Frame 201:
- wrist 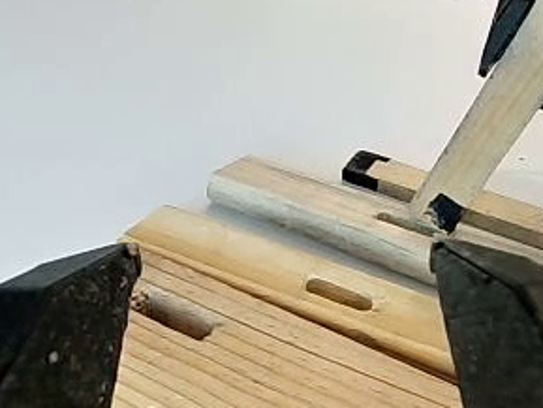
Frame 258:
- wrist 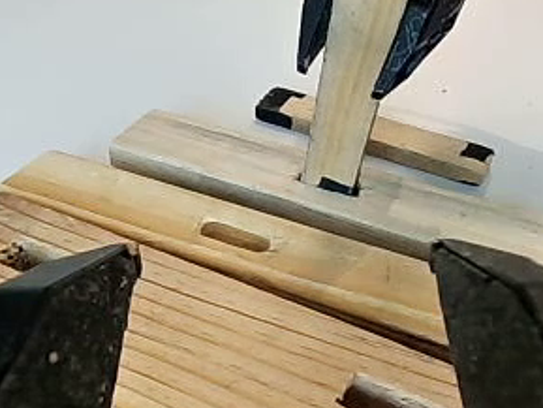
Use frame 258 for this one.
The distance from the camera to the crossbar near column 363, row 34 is 211 millimeters.
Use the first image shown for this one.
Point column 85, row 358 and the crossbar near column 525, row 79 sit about 212 millimeters from each other.
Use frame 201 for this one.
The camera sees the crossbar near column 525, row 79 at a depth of 231 millimeters.
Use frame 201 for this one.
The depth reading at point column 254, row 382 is 206 millimeters.
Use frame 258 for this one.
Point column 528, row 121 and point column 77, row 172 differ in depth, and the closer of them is point column 77, row 172.
